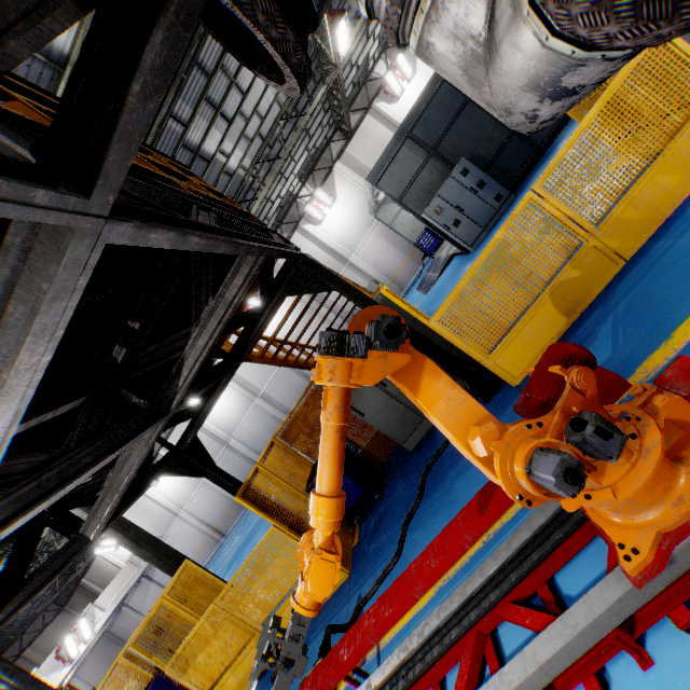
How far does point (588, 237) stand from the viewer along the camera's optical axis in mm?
4219

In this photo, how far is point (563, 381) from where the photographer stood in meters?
2.13

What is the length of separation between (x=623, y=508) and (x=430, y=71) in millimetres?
24342

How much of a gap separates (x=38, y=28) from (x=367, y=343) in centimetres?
163

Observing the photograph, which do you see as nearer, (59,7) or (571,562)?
(59,7)

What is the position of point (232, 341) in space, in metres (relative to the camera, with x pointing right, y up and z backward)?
(-7.88, 0.26, -24.14)

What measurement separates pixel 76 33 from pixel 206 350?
23.1 ft

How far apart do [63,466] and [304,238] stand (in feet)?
69.4

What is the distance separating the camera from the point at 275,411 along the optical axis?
2480 centimetres

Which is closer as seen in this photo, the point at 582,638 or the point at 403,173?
the point at 582,638

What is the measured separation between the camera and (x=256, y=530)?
16.5 meters

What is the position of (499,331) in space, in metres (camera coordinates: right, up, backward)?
(2.06, 0.18, -4.59)

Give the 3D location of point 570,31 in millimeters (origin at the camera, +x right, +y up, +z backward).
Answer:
(537, 745, -820)

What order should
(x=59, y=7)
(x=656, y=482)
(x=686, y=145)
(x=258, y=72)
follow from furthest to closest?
(x=686, y=145) > (x=656, y=482) > (x=258, y=72) > (x=59, y=7)

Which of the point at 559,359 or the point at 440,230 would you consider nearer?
the point at 559,359

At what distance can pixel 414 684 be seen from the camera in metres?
2.97

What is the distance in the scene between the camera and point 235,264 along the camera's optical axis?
3.18 m

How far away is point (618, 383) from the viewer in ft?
8.25

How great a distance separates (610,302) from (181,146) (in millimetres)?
11199

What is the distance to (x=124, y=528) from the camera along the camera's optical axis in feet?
31.3

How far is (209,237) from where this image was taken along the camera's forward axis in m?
2.00

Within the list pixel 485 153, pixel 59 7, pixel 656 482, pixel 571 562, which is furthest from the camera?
pixel 485 153

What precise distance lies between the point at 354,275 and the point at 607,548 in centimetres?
2090
